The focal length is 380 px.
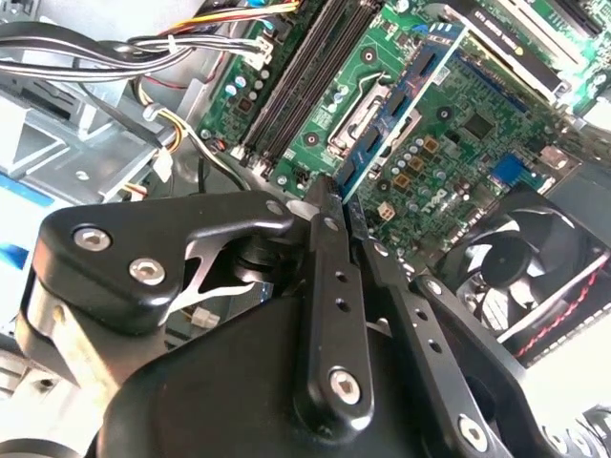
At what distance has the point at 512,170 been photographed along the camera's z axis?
310mm

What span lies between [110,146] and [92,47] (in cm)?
5.5

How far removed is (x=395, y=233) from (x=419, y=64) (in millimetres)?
218

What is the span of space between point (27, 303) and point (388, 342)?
0.268 feet

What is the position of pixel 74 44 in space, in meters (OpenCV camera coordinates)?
(-0.116, -0.092, 0.188)

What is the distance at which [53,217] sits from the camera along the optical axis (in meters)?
0.075

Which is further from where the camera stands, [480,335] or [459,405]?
[480,335]

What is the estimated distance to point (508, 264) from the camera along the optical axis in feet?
0.804

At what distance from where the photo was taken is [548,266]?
0.219 meters

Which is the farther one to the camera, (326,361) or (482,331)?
(482,331)

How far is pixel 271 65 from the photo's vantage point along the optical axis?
0.896ft

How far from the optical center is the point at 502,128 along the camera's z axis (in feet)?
0.988

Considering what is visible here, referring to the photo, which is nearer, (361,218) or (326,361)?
(326,361)

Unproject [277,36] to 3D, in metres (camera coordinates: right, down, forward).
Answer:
(-0.018, -0.129, 0.256)

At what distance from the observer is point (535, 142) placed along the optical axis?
0.985 ft

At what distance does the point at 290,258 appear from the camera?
0.117 meters

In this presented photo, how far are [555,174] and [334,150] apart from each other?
16.9 cm

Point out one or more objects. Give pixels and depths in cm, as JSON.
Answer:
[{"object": "green motherboard", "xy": [457, 142], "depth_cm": 30.2}, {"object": "black case fan", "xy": [535, 268], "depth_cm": 22.7}]
